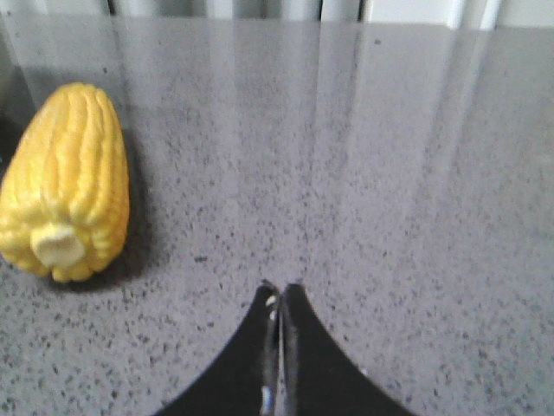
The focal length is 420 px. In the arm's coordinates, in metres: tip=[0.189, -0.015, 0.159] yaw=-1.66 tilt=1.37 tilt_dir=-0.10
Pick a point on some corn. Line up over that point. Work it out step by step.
Corn: pixel (64, 197)
Going straight down, the gripper lands at: (282, 415)
Gap right in the picture: about -0.083 m
Gap up in the picture: about 0.061 m
Picture right, in the arm's axes = (cos(yaw), sin(yaw)) = (cos(-1.66), sin(-1.66)) = (-0.089, -0.996)
Picture up, in the arm's axes = (-sin(yaw), cos(yaw)) = (0.996, -0.089)
Move = gap right * picture right + gap up * picture up = -0.083 * (-0.089, -0.996) + 0.061 * (0.996, -0.089) = (0.068, 0.077) m
Target = tip + move = (0.189, -0.015) + (0.068, 0.077) = (0.257, 0.062) m
Length of the move = sqrt(0.068^2 + 0.077^2) = 0.103 m
Lined up to begin with (within 0.02 m)? 0.103 >= 0.02, so no
